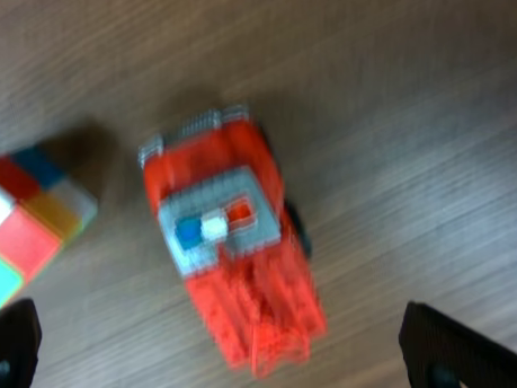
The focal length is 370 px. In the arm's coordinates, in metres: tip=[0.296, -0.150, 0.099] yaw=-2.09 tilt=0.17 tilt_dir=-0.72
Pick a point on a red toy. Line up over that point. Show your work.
Red toy: pixel (215, 185)
Going straight down, the gripper lands at: (219, 234)
Error right in the image ≈ -0.001 m
Error up in the image ≈ 0.019 m
Image right, in the arm's axes = (cos(yaw), sin(yaw)) = (cos(-2.09), sin(-2.09)) = (-0.496, -0.868)
Image up, in the arm's axes = (-sin(yaw), cos(yaw)) = (0.868, -0.496)
Move = error right × image right + error up × image up = -0.001 × (-0.496, -0.868) + 0.019 × (0.868, -0.496) = (0.017, -0.009) m
New position = tip + move = (0.296, -0.150) + (0.017, -0.009) = (0.313, -0.159) m
Length of the move = √(0.017² + (-0.009)²) = 0.019 m
Lined up before moving (within 0.02 m)? 0.019 < 0.02, so yes
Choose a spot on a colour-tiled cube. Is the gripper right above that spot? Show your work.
Colour-tiled cube: pixel (12, 209)
Going straight down, the gripper lands at: (219, 234)
Error right in the image ≈ -0.084 m
Error up in the image ≈ 0.010 m
Image right, in the arm's axes = (cos(yaw), sin(yaw)) = (cos(-2.09), sin(-2.09)) = (-0.496, -0.868)
Image up, in the arm's axes = (-sin(yaw), cos(yaw)) = (0.868, -0.496)
Move = error right × image right + error up × image up = -0.084 × (-0.496, -0.868) + 0.010 × (0.868, -0.496) = (0.050, 0.068) m
New position = tip + move = (0.296, -0.150) + (0.050, 0.068) = (0.346, -0.082) m
Length of the move = √(0.050² + 0.068²) = 0.084 m
Lined up (within 0.02 m)? 0.084 ≥ 0.02, so no
